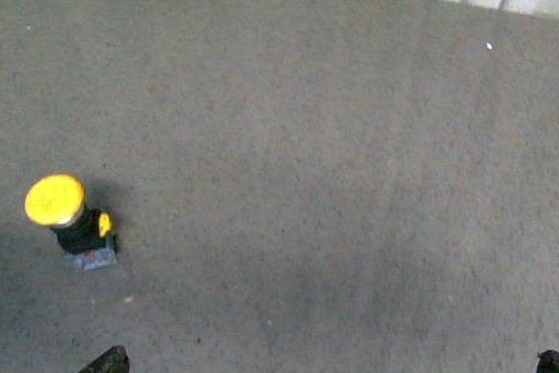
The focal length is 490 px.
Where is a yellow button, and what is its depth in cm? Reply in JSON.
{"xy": [54, 198], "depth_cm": 30.5}
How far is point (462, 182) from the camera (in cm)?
38.2
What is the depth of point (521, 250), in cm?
34.9
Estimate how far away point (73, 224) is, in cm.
31.2
